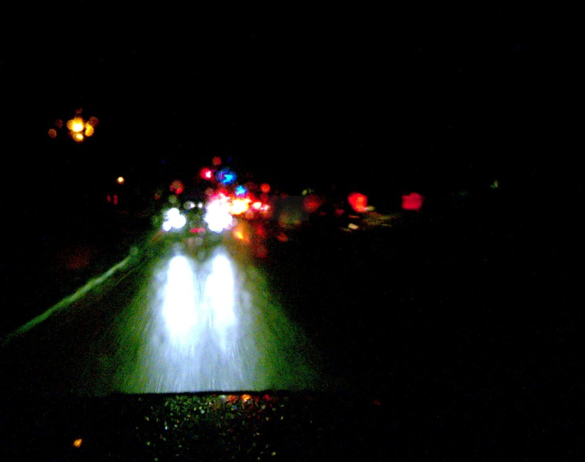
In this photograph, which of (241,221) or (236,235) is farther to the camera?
(241,221)

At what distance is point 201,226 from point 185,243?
3.75 feet

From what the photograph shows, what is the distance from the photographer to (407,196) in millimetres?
13028

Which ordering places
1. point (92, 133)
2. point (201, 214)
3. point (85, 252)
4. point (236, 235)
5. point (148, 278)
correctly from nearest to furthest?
point (148, 278) < point (85, 252) < point (201, 214) < point (236, 235) < point (92, 133)

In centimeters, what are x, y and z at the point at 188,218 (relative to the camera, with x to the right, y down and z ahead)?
(-358, -42, 1299)

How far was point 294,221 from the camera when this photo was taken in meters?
26.2

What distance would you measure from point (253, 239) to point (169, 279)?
750cm

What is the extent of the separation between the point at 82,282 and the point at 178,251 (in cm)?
506

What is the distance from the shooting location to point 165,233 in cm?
1789

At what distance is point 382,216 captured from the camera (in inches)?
514

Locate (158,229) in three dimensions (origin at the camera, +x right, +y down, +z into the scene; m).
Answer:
(-6.69, -0.03, 18.51)

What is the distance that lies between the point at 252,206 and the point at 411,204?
593 inches

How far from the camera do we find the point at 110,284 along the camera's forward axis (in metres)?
7.12

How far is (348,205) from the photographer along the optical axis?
46.7 ft

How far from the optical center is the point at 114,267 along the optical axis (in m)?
8.29

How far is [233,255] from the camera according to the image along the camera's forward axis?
1119 cm

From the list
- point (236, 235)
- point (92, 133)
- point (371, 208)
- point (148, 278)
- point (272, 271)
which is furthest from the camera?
point (92, 133)

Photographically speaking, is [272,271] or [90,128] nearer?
[272,271]

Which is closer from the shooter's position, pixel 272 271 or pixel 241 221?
pixel 272 271

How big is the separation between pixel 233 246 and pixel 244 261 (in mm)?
3078

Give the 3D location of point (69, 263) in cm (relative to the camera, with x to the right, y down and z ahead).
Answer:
(-565, 90, 886)

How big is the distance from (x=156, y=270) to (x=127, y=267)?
0.81 m

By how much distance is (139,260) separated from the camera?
32.8ft
